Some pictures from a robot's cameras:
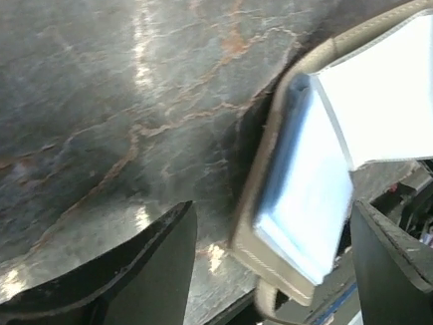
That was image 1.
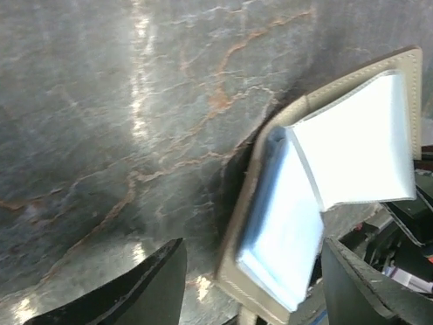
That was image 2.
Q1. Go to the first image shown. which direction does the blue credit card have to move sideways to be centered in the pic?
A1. left

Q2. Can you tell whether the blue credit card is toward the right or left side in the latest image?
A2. right

